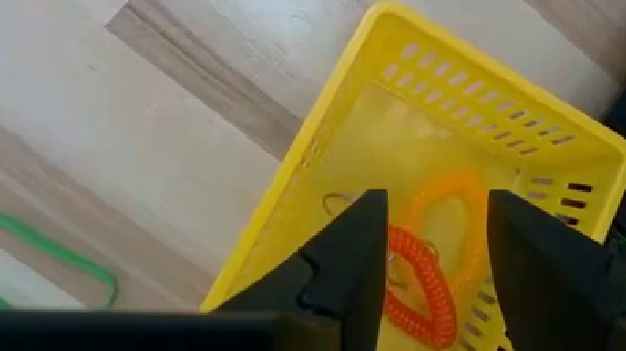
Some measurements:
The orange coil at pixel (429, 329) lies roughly 128 mm from the fingertips.
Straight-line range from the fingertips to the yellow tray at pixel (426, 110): 124 mm.
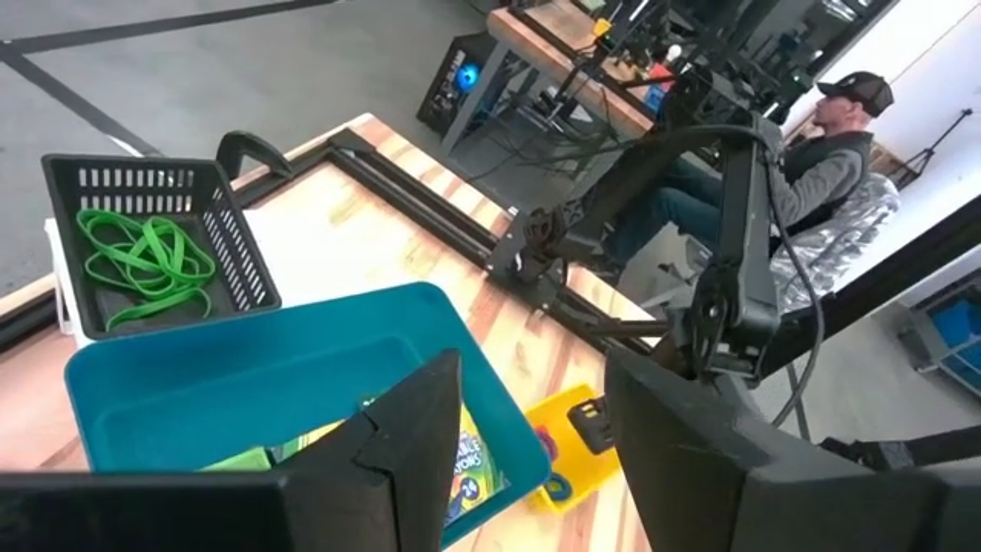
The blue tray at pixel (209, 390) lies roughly 315 mm from the fingertips.
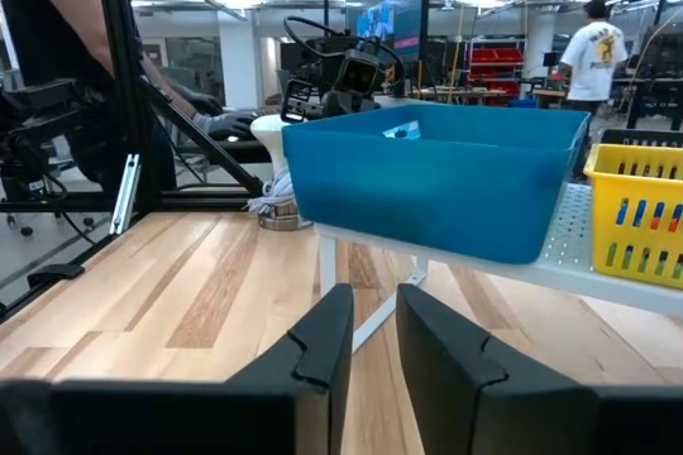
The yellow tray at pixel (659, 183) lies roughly 168 mm from the fingertips.
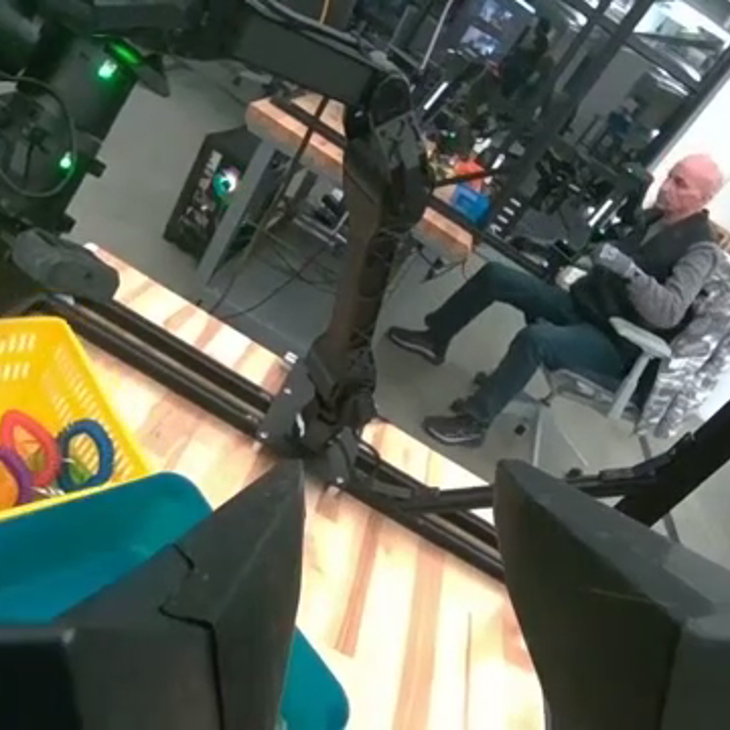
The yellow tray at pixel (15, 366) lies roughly 439 mm from the fingertips.
